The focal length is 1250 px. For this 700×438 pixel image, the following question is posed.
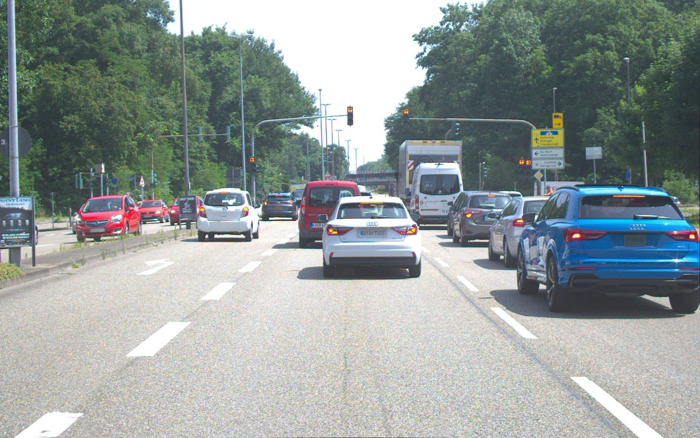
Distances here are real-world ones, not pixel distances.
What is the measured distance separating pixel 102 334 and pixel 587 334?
5226 millimetres

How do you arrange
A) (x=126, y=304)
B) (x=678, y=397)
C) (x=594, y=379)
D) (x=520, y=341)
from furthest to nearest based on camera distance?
(x=126, y=304) → (x=520, y=341) → (x=594, y=379) → (x=678, y=397)

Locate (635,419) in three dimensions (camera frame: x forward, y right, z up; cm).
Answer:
(847, 195, -138)

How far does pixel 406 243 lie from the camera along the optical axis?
2111 cm

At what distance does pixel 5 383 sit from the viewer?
10.00m

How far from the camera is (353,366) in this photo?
10966mm

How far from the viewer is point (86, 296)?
708 inches

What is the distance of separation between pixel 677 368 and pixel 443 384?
7.57 ft

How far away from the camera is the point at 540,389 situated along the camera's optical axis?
9.75 meters

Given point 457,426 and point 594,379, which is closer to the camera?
point 457,426

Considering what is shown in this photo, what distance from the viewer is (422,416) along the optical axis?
337 inches

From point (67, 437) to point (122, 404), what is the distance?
1113 millimetres

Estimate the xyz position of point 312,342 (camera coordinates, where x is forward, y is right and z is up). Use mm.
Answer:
(12666, -354, -1287)

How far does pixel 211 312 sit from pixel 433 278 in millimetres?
6706

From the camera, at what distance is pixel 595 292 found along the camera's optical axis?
48.5 ft

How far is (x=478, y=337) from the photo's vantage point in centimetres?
1322

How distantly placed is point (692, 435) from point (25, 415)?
4456mm

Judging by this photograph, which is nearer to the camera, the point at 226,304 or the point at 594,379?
the point at 594,379

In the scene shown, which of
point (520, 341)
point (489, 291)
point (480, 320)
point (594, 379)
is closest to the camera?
point (594, 379)

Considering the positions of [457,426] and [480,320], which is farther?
[480,320]

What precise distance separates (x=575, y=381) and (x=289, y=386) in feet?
7.59

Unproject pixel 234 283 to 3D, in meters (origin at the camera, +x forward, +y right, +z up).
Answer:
(20.33, -1.84, -1.12)

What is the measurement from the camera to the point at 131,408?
29.3 ft
